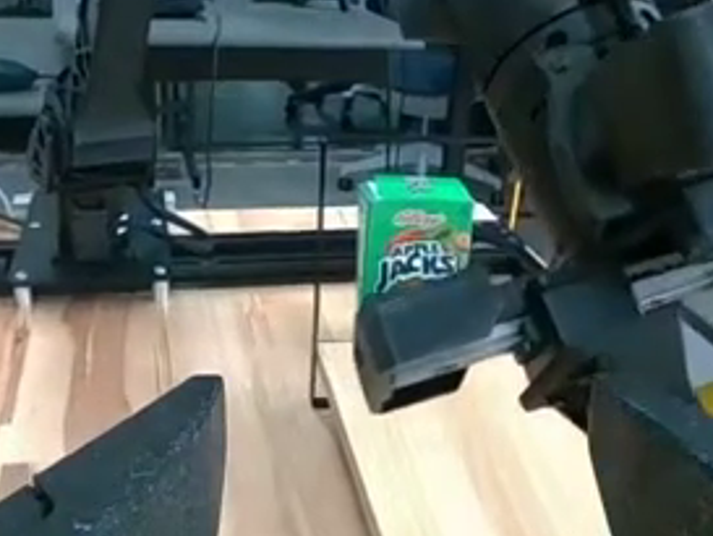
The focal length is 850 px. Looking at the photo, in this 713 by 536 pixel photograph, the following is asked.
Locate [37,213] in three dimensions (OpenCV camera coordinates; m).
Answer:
(-0.282, -0.049, 0.743)

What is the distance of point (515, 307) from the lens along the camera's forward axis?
0.727 feet

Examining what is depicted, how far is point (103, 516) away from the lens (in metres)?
0.067

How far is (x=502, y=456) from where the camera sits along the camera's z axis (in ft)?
1.462

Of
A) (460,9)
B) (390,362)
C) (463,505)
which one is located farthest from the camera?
(463,505)

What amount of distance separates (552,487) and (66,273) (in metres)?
0.421

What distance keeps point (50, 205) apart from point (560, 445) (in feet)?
1.658

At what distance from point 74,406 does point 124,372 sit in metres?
0.049

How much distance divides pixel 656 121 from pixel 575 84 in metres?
0.036

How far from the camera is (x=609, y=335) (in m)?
0.216

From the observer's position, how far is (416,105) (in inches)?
137.73

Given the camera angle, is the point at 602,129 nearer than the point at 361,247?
Yes

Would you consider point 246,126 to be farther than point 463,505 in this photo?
Yes

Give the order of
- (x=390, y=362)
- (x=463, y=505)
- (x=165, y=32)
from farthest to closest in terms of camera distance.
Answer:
(x=165, y=32) → (x=463, y=505) → (x=390, y=362)

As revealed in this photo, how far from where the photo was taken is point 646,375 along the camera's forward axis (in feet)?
0.713

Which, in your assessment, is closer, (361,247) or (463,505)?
(463,505)

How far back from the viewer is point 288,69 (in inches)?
41.94

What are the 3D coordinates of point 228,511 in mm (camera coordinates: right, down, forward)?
(-70, 132, 461)

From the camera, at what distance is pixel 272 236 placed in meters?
0.783

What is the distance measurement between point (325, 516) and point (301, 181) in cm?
322.7

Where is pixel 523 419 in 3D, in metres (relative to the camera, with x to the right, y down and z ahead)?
(0.094, 0.085, 0.480)

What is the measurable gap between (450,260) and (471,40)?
35.3cm

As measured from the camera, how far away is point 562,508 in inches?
16.20
